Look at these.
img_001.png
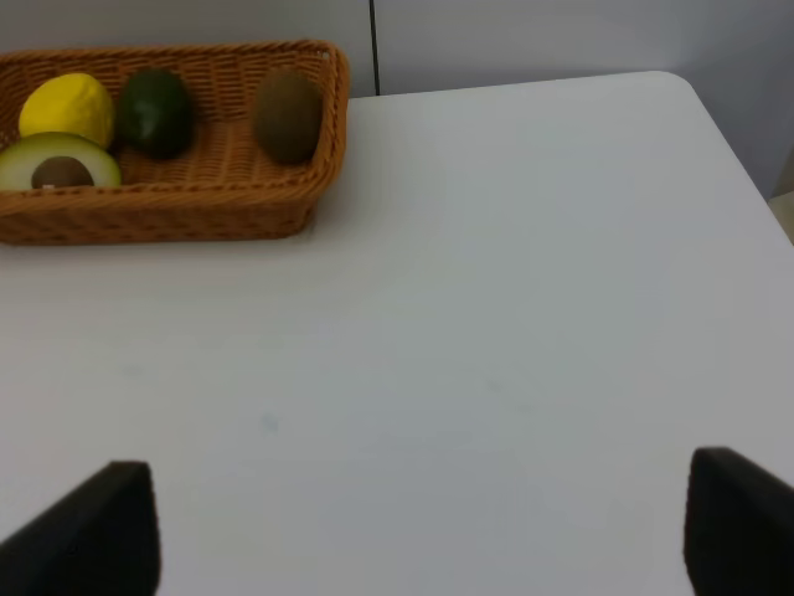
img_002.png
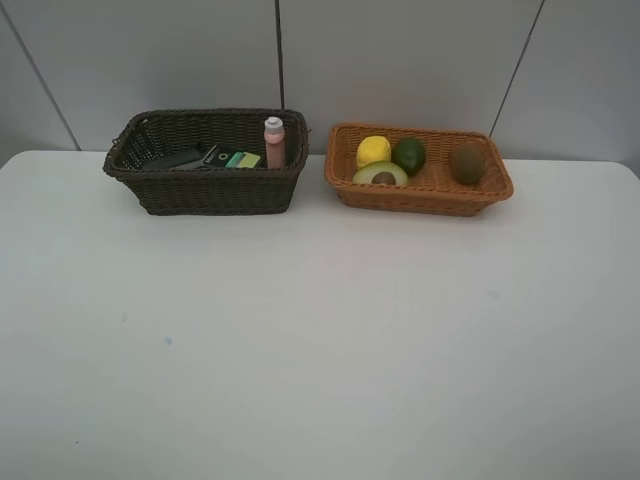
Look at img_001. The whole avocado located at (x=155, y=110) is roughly 56 mm across.
